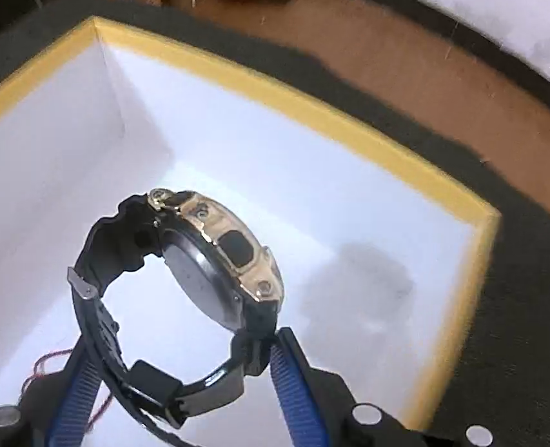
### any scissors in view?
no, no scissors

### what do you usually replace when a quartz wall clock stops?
the battery

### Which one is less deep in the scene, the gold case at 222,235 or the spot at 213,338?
the gold case at 222,235

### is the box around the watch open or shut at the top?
open

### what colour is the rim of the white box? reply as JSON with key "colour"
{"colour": "yellow"}

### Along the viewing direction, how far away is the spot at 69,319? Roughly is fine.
~21 centimetres

